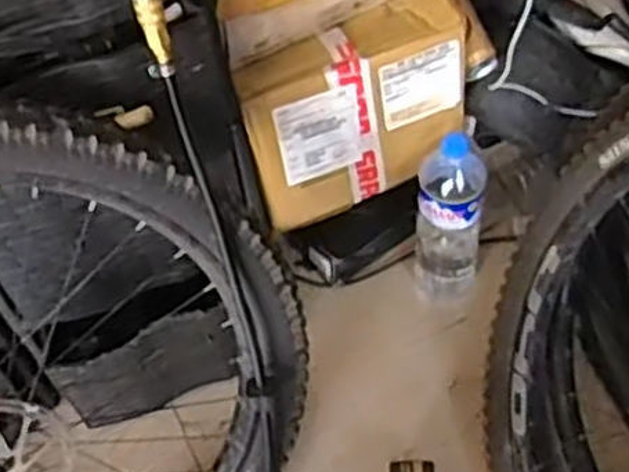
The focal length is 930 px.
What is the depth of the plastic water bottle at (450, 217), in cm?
126.9
